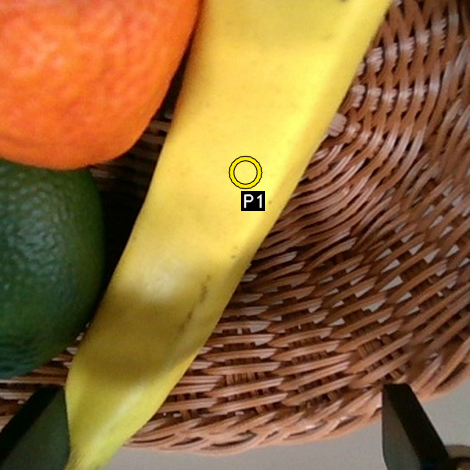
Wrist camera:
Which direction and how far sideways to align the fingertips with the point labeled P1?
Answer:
Right 0.007 m
